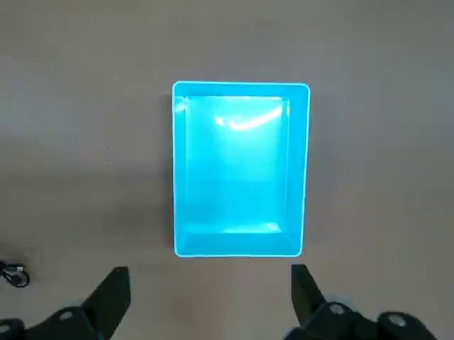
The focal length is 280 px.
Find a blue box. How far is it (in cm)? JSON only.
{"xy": [242, 171], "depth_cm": 59.1}
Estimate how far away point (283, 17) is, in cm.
55.1
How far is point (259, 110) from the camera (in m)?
0.576
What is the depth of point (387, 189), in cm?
60.1
